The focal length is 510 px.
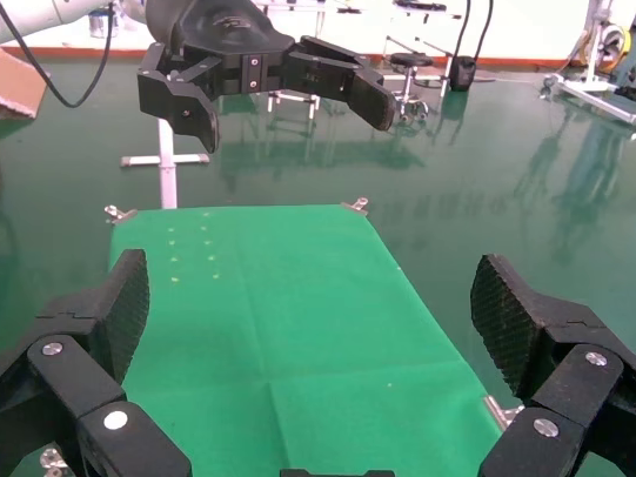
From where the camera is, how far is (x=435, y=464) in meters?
0.71

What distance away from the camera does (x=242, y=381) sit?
0.81 meters

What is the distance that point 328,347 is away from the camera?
2.901 feet

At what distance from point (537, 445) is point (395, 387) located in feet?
2.53

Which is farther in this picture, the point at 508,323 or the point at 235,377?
the point at 235,377

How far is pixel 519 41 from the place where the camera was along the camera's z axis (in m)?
3.46

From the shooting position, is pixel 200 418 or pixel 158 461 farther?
pixel 200 418

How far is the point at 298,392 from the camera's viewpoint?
2.630ft

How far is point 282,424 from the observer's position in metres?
0.75

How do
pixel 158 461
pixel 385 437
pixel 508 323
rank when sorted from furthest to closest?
pixel 385 437 → pixel 508 323 → pixel 158 461

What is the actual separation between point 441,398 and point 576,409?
75.9cm

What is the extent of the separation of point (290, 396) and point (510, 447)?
750mm

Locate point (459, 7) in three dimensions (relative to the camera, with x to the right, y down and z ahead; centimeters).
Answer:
(85.9, -142.0, 320.1)

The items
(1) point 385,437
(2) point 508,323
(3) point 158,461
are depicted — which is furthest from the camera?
(1) point 385,437

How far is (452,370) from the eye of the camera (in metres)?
0.85

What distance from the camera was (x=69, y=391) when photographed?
8.6 centimetres

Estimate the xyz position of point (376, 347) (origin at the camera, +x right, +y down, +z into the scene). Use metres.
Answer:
(0.099, 0.186, 0.888)

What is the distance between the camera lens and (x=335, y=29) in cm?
297.1

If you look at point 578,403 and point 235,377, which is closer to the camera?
point 578,403

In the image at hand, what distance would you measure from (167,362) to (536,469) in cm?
83.5

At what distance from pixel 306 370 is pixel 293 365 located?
0.078 feet

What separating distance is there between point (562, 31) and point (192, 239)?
3318 mm

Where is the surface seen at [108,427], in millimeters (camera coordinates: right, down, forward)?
(-33, 30, 78)
